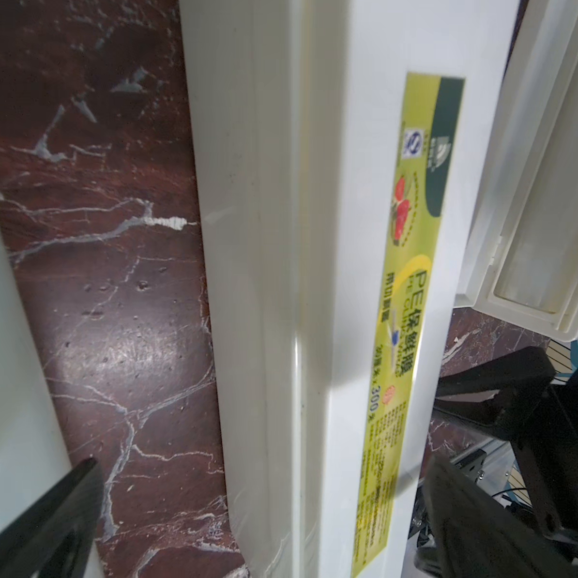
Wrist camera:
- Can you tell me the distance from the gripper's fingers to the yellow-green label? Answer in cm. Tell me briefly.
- Estimated at 11.3 cm.
